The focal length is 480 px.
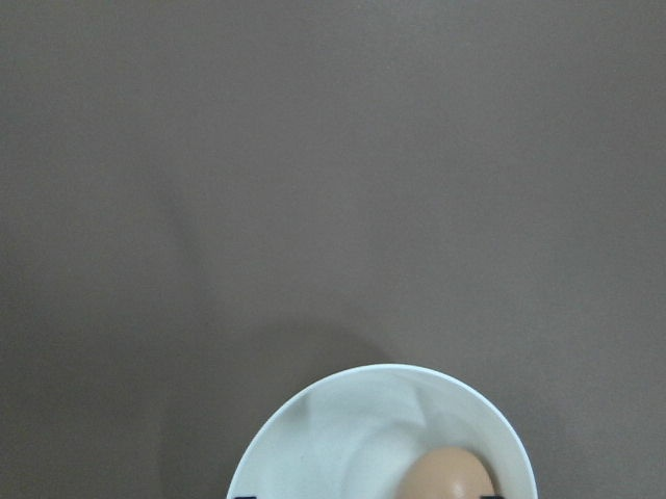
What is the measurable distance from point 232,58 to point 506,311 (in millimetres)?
177

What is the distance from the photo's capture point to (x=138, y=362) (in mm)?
214

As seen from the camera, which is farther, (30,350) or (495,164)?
(495,164)

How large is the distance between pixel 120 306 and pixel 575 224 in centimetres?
22.2

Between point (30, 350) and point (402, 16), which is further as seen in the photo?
point (402, 16)

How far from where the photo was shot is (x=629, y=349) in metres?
0.25

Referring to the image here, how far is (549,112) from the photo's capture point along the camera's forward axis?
24.4 centimetres

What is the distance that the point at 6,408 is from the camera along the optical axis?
8.12 inches

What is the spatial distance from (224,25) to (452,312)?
0.565 feet

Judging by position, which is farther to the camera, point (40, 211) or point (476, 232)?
point (476, 232)

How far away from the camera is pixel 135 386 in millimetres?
214

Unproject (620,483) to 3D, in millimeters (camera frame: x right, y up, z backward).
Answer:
(145, -117, -243)

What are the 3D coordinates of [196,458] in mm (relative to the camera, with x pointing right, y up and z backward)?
(-61, -92, -216)

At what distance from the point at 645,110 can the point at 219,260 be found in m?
0.23

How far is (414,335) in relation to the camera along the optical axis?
9.08 inches

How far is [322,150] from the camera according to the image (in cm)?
22.8

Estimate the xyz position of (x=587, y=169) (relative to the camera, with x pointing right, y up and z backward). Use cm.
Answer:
(12.9, 4.2, -24.5)

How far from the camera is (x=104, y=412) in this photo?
0.21 metres

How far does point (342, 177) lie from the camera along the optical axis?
0.23 meters

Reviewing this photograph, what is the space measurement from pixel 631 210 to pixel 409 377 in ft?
0.49

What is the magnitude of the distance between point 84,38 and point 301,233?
0.13m
